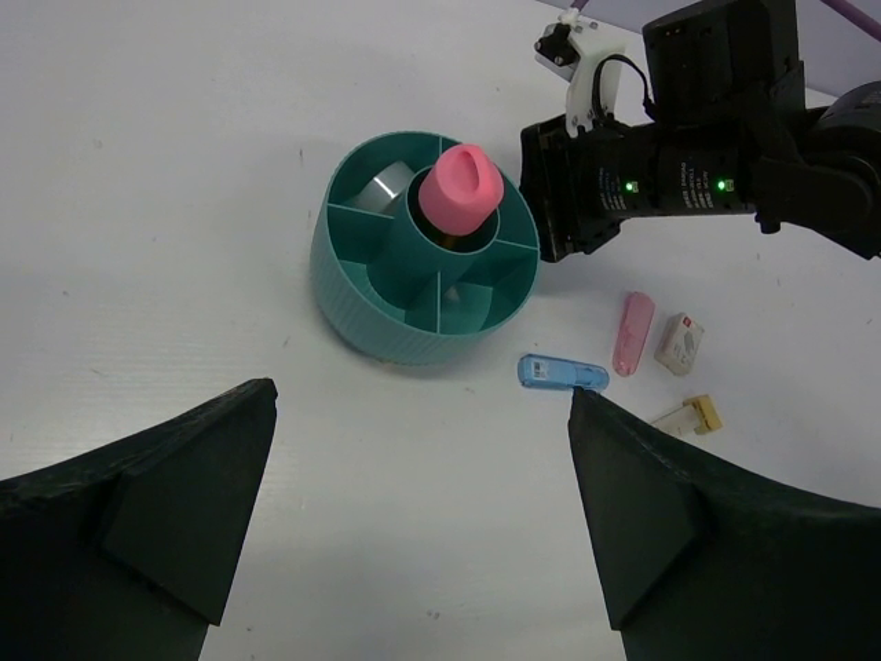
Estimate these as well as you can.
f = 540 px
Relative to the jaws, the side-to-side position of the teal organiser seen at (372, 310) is 3 cm left.
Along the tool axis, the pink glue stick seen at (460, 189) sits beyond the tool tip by 17 cm.
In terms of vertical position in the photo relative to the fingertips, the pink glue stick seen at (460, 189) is further up.
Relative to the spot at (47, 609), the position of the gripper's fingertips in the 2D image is higher.
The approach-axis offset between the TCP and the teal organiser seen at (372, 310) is 13 cm.
